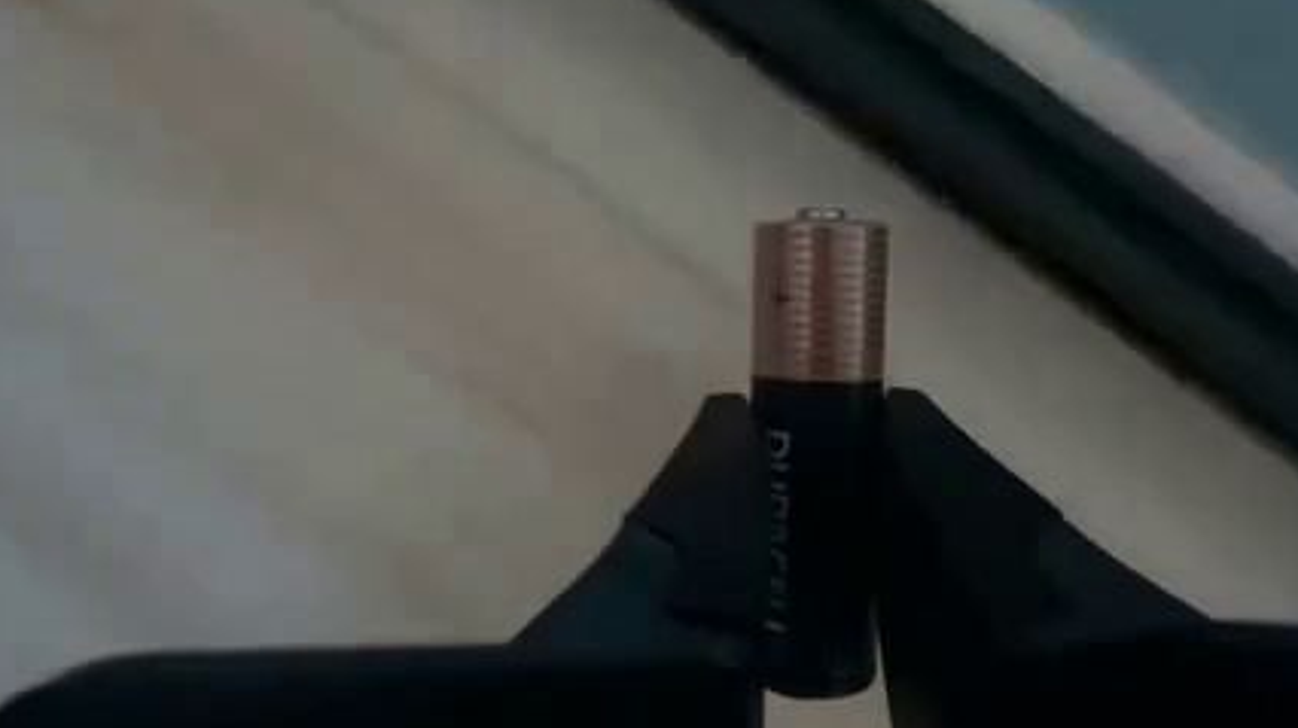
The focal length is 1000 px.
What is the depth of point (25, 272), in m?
0.154
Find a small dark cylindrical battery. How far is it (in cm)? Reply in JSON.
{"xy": [815, 251], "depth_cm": 9.8}
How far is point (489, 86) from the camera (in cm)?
16.1
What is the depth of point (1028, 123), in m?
0.150
